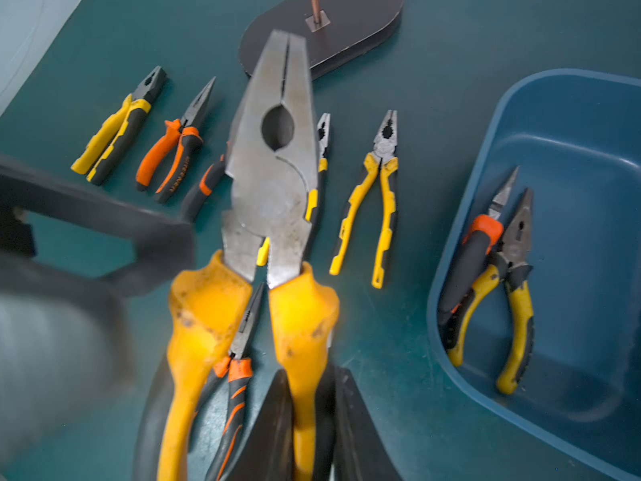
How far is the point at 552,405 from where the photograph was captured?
22.2 cm

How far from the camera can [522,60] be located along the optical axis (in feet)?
1.027

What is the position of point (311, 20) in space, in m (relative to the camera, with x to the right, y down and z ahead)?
(-0.013, -0.270, 0.349)

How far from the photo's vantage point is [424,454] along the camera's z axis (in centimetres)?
22.4

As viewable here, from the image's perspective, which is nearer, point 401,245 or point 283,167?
point 283,167

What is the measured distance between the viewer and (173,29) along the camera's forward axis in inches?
16.36

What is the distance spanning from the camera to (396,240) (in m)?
0.274

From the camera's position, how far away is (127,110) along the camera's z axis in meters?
0.359

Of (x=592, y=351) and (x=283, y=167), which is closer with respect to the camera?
(x=283, y=167)

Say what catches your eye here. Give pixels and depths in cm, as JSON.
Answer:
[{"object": "blue storage box", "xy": [539, 104], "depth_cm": 25.6}]

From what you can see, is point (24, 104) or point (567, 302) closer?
point (567, 302)

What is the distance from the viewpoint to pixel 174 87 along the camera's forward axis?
0.380m

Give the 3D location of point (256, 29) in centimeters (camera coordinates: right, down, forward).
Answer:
(-9.0, -27.2, 36.3)

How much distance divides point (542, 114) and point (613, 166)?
0.077 meters

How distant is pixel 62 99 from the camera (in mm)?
411

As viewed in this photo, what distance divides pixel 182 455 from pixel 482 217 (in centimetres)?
24.2

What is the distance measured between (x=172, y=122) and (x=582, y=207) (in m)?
0.450

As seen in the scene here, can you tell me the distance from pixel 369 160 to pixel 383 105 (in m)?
0.082
